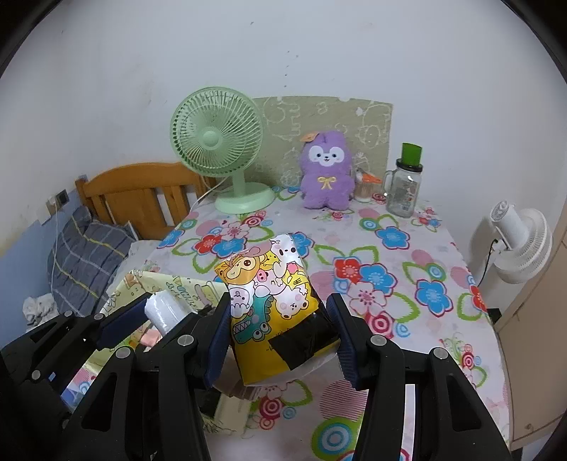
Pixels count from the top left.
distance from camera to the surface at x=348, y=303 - 32.1cm
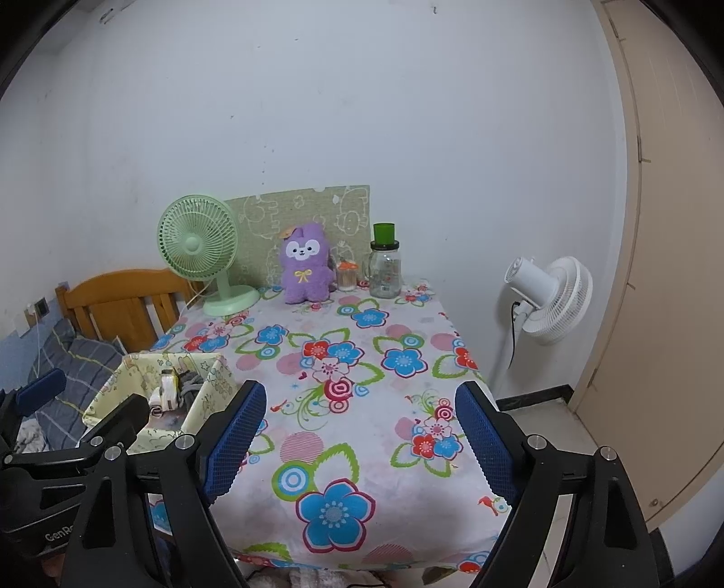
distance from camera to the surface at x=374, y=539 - 21.3cm
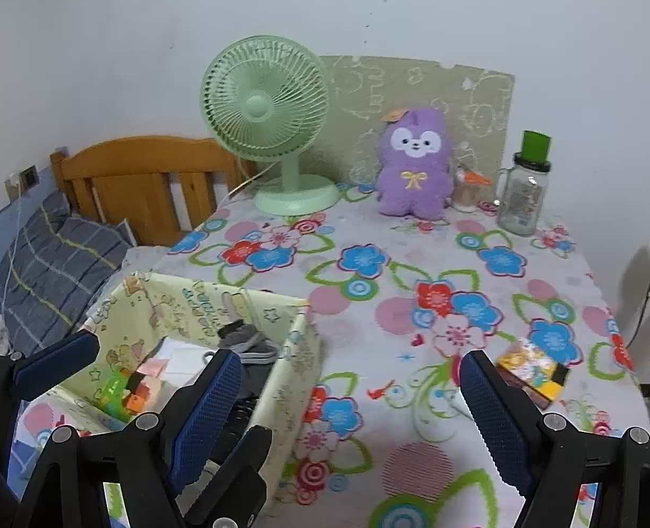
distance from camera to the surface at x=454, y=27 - 47.4cm
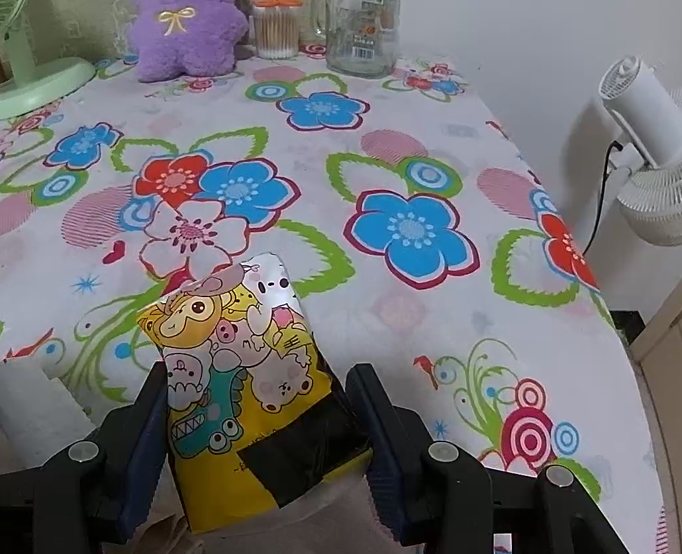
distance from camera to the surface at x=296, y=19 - 42.1cm
